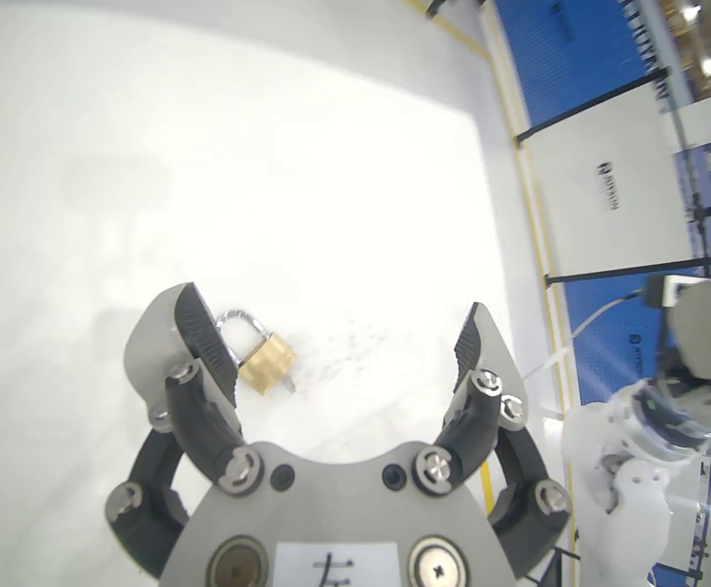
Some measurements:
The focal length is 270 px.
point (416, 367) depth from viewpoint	37 cm.
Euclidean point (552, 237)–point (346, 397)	313 cm.
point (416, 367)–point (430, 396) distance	6 cm.
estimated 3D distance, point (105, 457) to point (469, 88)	278 cm.
